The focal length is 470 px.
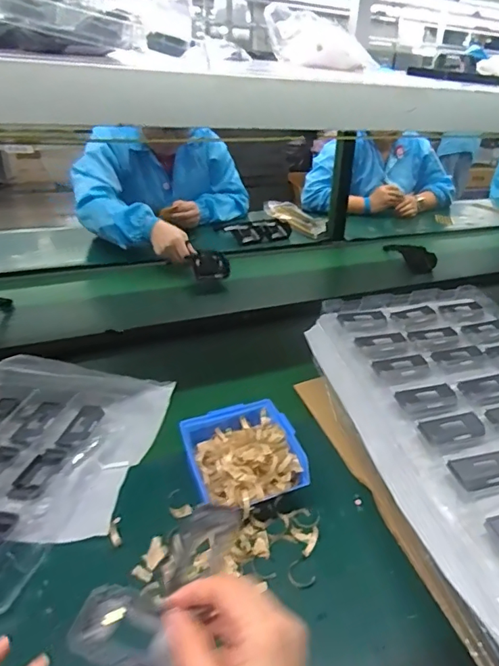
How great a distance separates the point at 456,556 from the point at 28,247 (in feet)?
4.268

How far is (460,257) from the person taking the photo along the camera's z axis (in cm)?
124.6

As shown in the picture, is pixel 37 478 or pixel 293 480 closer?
pixel 293 480

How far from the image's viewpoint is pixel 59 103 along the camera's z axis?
0.422 metres

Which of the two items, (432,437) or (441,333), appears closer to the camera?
(432,437)

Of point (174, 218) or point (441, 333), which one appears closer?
point (441, 333)

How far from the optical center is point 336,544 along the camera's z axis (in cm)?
54.5

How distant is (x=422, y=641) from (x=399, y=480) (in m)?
0.144

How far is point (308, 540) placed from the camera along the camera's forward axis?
550mm

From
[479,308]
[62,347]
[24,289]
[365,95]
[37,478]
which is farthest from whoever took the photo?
[24,289]

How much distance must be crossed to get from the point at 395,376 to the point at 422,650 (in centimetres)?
28.1

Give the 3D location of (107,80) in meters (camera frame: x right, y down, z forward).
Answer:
(-0.118, -0.221, 0.418)

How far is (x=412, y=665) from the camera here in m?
0.440

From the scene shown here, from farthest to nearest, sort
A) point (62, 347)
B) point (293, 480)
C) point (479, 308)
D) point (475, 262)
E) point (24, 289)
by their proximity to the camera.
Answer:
point (475, 262) > point (24, 289) > point (62, 347) > point (479, 308) > point (293, 480)

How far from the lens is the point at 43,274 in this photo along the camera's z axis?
3.780ft

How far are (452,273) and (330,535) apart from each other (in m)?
0.867

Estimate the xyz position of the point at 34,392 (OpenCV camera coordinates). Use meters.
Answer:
(-0.296, 0.078, 0.750)

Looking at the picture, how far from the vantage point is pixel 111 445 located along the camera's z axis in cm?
67.8

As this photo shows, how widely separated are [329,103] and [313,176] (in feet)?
3.808

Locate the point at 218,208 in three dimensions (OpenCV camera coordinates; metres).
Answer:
(-0.079, -0.394, 1.469)

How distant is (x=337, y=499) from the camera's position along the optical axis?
59.2 centimetres

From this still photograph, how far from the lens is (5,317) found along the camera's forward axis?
3.320 feet

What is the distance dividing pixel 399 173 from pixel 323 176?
337mm
